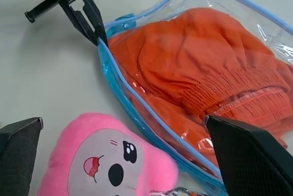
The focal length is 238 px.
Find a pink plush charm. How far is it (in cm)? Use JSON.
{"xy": [106, 193], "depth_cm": 15.3}
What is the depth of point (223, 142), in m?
0.088
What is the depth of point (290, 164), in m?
0.062
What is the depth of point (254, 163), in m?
0.069
